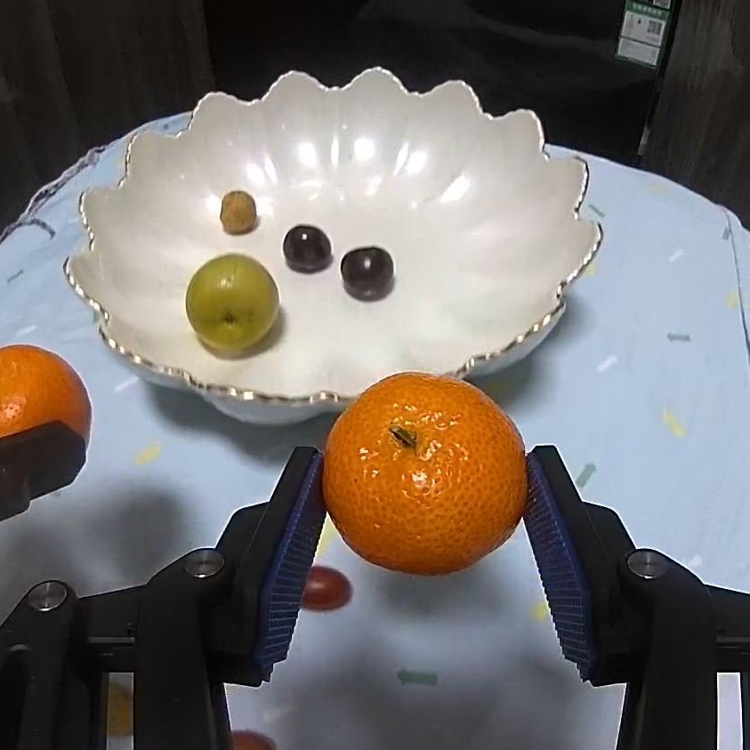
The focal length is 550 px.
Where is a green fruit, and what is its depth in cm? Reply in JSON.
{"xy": [231, 304], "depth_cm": 25.0}
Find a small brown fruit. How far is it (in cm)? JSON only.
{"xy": [238, 213], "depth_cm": 33.0}
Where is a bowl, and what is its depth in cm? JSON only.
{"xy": [461, 180], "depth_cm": 36.1}
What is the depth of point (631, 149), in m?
0.557
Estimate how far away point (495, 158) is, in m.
0.345
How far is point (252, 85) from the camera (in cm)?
69.8
